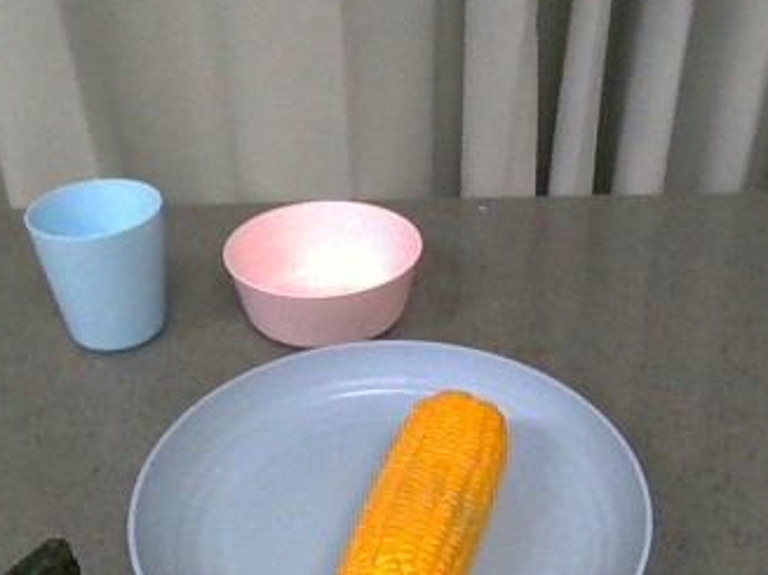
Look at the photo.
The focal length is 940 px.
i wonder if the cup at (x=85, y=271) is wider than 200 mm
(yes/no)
no

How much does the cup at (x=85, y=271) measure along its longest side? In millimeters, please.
102

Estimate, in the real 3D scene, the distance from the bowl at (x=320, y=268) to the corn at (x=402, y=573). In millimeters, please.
295

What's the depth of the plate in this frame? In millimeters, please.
436

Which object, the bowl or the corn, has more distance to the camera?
bowl

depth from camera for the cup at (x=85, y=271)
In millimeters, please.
508

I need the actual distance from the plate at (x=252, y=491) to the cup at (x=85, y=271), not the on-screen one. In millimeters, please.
165

